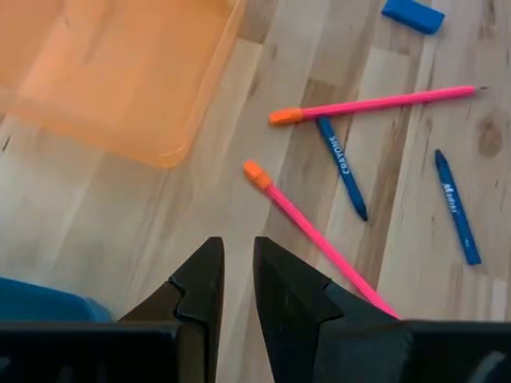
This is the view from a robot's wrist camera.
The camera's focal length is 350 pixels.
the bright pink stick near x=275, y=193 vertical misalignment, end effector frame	Down by 3.0 cm.
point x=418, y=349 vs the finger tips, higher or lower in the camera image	Lower.
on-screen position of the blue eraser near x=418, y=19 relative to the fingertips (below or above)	Above.
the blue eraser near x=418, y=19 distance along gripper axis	23.2 cm.
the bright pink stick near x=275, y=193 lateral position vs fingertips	Right by 3.5 cm.
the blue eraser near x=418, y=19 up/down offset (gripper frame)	Up by 9.7 cm.
